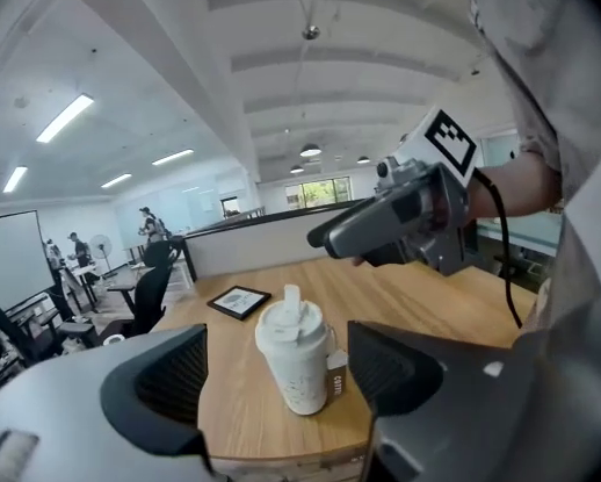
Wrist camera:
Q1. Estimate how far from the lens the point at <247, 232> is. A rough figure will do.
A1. About 89 centimetres.

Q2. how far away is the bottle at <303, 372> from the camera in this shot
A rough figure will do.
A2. About 18 centimetres.

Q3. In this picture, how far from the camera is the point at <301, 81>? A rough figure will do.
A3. About 316 centimetres.

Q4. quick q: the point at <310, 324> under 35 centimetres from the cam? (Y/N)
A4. Y.

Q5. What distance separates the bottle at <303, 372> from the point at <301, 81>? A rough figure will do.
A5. About 479 centimetres.

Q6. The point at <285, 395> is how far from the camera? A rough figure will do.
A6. About 21 centimetres.

